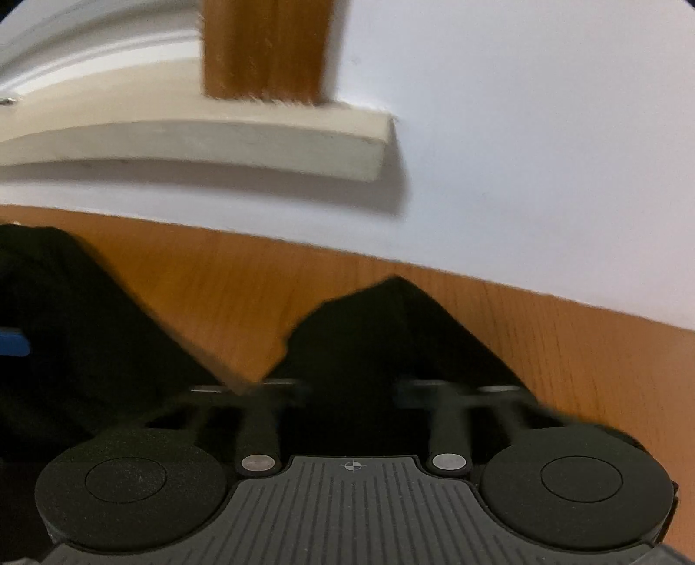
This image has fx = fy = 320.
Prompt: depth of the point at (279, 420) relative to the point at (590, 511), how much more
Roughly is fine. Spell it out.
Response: Four centimetres.

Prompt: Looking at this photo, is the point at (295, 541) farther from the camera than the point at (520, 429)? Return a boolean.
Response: False

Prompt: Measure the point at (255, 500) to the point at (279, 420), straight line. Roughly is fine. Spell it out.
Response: Three centimetres.

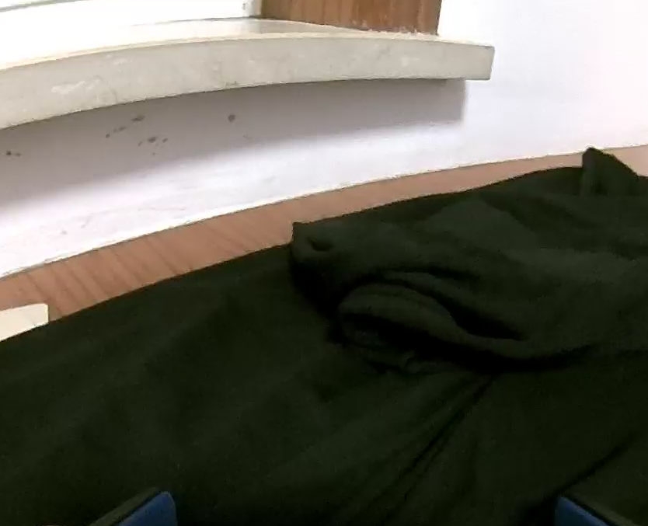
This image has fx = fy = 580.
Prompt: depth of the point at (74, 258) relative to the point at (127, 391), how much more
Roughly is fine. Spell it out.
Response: Twelve centimetres.

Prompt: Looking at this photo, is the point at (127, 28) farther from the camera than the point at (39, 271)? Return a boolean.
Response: True

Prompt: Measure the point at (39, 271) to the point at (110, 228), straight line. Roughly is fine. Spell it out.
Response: Five centimetres.

